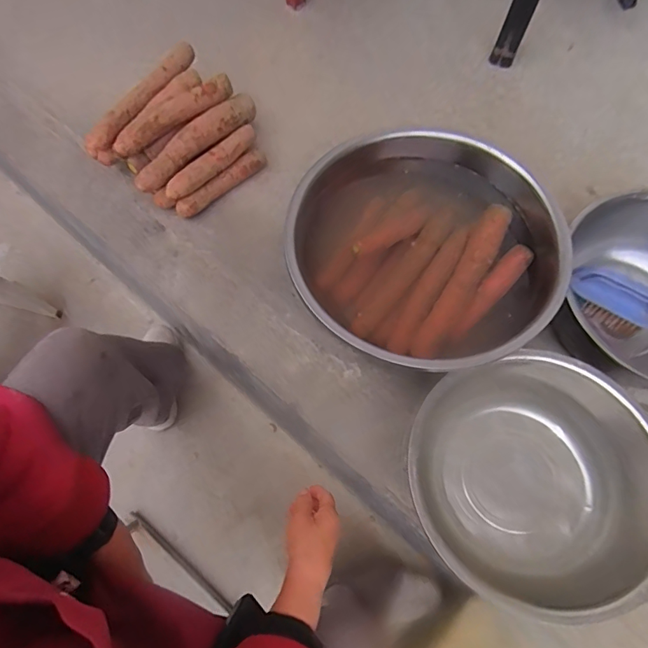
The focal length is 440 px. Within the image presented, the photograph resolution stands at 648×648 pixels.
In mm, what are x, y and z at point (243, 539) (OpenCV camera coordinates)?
(-166, 443, 861)

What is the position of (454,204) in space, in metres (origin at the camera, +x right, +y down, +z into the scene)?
(0.189, -0.172, 0.679)

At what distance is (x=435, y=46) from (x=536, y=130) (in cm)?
28.7

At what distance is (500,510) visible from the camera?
56.4 cm

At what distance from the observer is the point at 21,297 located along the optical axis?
1.002 meters

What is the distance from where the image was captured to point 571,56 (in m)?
0.955

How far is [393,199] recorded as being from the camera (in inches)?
27.31

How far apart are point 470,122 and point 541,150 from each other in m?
0.139

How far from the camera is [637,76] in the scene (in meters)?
0.925

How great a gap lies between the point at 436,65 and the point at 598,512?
851mm

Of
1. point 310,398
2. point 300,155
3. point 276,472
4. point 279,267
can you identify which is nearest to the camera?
point 310,398

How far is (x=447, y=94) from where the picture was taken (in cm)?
90.1

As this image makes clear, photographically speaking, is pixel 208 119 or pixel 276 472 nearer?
pixel 208 119

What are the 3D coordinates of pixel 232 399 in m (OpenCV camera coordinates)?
(-0.202, 0.168, 0.948)

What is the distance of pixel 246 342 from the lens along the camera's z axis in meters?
0.673

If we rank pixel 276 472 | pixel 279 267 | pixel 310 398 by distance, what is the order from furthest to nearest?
pixel 276 472 → pixel 279 267 → pixel 310 398

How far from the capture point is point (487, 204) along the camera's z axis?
66.9cm

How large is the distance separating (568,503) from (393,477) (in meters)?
0.226

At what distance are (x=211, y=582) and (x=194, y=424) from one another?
1.038 feet

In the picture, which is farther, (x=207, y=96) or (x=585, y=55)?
(x=585, y=55)

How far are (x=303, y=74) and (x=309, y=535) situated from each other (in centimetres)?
85.9

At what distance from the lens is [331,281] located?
64.0cm
